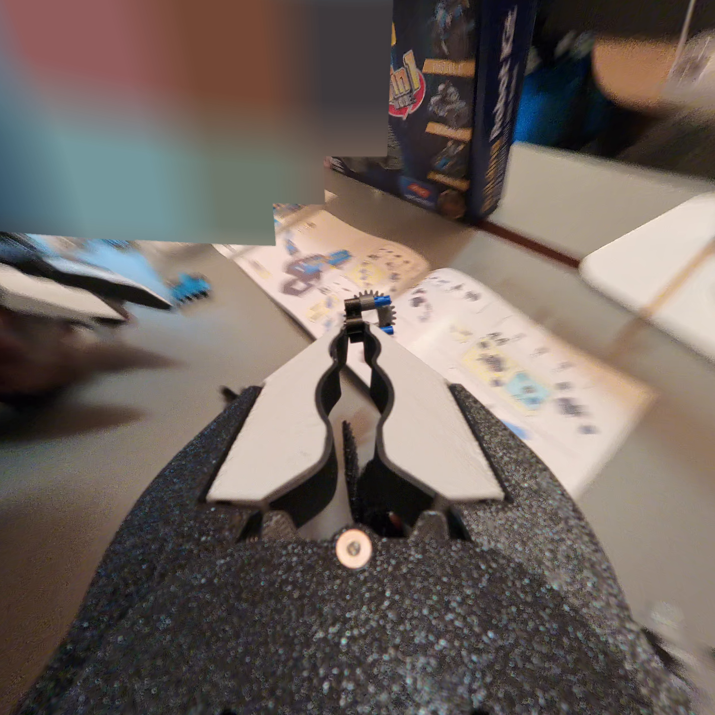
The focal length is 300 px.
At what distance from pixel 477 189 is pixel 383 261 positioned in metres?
0.111

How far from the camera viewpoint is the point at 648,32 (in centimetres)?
15.8

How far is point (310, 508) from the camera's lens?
2.86 inches

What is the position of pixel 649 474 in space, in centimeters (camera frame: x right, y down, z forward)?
(16.3, 6.6, 16.7)

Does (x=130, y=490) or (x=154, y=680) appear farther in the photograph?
(x=130, y=490)

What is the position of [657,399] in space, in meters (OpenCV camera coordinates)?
(0.190, 0.027, 0.190)

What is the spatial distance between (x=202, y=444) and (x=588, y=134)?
2.366m

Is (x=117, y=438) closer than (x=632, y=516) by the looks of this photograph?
No

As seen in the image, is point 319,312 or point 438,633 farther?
point 319,312

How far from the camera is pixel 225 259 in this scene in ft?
1.156

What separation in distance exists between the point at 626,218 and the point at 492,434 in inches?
13.45

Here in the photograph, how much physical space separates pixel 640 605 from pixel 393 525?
0.382 ft

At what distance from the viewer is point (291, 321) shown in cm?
27.8

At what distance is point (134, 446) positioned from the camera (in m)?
0.226

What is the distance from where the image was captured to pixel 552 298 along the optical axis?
0.812ft

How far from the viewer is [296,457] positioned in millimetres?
72

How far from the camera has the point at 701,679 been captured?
124 mm
